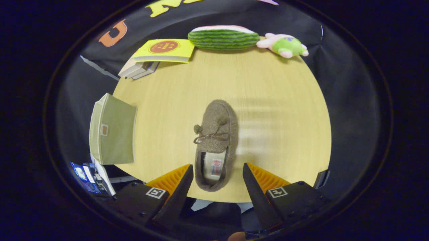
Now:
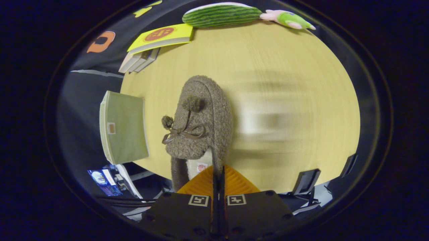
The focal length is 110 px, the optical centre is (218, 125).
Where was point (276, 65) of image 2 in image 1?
[257, 95]
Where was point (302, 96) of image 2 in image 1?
[275, 121]
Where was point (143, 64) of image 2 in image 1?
[142, 73]
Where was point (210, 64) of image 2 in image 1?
[203, 88]
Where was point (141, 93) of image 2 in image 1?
[135, 101]
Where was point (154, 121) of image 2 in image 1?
[143, 130]
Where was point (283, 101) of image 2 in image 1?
[257, 126]
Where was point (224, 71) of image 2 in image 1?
[212, 96]
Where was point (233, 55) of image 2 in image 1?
[223, 82]
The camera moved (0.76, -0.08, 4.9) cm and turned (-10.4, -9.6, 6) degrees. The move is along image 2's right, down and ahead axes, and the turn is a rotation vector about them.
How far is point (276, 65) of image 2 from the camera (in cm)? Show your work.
Match in image 1: (257, 95)
Lens distortion: too large to triangulate
Depth by eye ≈ 19.3 cm
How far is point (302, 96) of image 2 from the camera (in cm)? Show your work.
Match in image 1: (275, 121)
Lens distortion: too large to triangulate
Depth by eye ≈ 17.5 cm
